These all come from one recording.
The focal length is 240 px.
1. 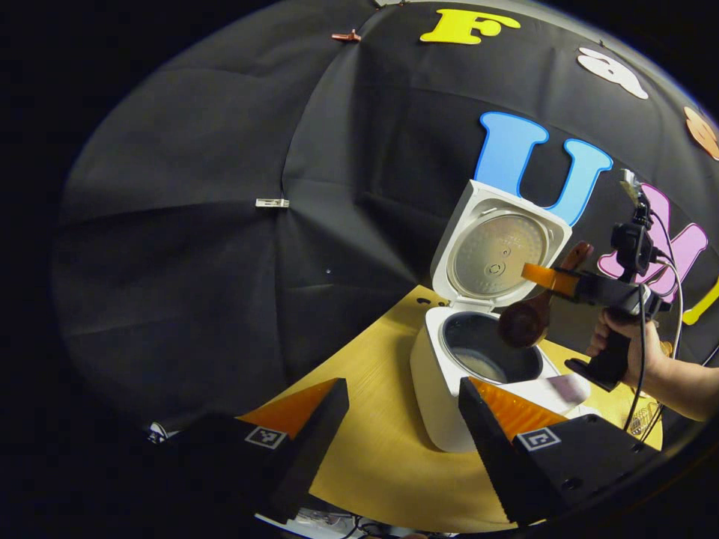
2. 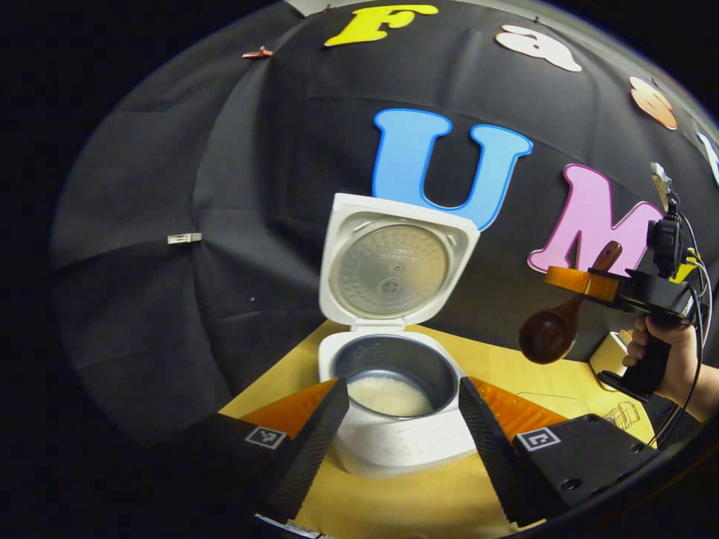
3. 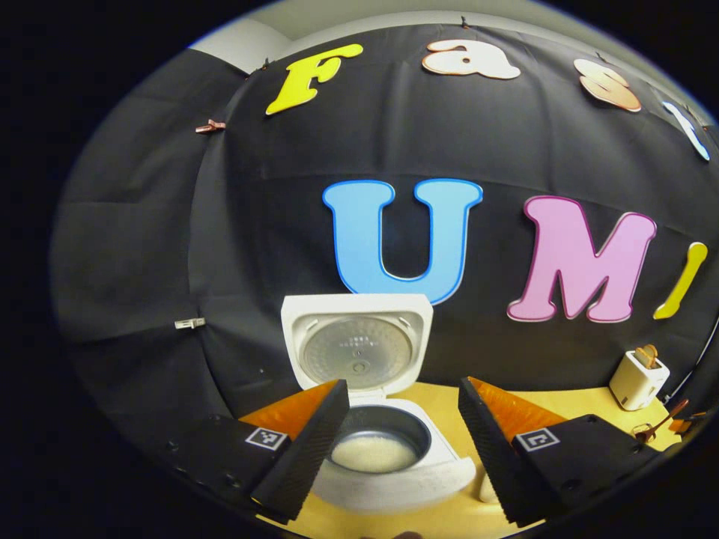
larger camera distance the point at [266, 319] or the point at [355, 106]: The point at [266, 319]
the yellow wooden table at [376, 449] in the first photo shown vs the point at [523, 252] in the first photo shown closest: The yellow wooden table at [376, 449] in the first photo shown
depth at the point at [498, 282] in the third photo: 42.9 centimeters
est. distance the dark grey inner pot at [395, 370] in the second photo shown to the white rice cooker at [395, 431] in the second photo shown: 26.2 centimeters
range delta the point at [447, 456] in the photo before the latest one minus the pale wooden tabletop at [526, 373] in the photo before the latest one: -35.0 centimeters
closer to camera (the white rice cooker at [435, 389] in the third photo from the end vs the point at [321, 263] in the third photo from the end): The white rice cooker at [435, 389] in the third photo from the end
